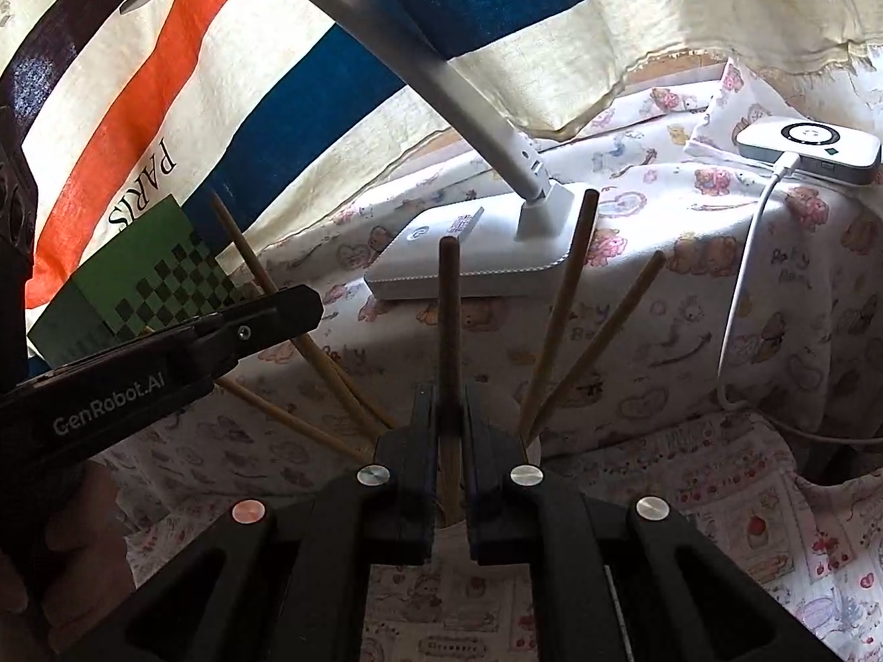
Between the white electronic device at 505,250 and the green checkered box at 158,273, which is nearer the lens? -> The white electronic device.
